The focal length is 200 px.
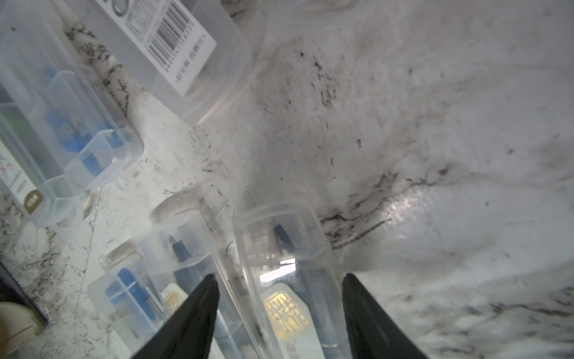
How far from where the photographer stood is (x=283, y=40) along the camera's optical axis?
0.269 feet

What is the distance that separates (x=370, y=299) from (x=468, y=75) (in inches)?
3.24

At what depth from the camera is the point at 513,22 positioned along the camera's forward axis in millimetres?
64

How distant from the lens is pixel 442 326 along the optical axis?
0.315 ft

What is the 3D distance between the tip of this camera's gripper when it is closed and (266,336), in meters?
0.032

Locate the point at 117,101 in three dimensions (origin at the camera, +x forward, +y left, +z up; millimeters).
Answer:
(107, 87, 37)

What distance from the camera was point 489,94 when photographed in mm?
70

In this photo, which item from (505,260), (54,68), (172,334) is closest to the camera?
(172,334)

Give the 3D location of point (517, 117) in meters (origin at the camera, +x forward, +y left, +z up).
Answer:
(0.070, -0.083, 0.019)

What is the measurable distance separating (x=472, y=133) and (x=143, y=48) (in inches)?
5.18

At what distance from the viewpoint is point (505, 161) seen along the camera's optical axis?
0.074m

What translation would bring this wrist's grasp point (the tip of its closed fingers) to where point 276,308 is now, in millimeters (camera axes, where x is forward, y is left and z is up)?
(3, 3, -10)

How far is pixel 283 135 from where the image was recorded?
91 mm

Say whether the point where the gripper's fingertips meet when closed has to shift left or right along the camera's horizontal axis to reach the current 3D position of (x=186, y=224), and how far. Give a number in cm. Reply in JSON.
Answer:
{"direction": "left", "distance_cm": 5.5}

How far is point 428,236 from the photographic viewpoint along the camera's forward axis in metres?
0.087

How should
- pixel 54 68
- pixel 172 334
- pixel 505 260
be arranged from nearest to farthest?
pixel 172 334, pixel 505 260, pixel 54 68

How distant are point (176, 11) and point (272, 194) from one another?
7.8cm

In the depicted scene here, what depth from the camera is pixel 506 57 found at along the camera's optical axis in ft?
0.219

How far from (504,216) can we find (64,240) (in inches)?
10.31

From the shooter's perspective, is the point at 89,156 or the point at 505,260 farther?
the point at 89,156

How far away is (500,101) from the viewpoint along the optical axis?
0.070m

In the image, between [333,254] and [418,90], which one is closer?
[418,90]

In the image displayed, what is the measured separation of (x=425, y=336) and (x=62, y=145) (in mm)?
212

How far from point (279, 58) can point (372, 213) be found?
75 millimetres

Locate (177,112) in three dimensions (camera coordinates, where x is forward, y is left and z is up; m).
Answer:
(0.090, 0.046, 0.026)

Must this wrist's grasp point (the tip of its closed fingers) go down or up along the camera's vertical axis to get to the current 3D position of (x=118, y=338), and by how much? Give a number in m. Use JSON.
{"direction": "down", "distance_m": 0.077}

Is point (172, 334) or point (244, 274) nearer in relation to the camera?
point (172, 334)
